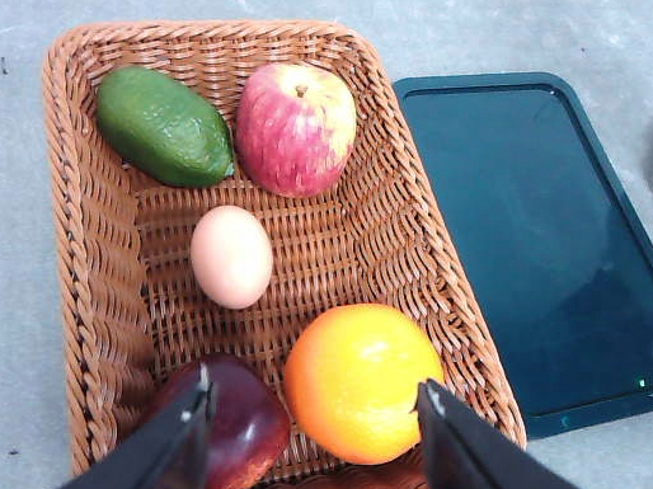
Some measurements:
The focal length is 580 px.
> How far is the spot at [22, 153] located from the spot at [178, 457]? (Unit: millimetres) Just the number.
323
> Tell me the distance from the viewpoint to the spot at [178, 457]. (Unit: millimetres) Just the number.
97
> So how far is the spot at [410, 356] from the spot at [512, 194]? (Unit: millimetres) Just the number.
198
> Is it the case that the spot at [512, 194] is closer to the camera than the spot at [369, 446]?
no
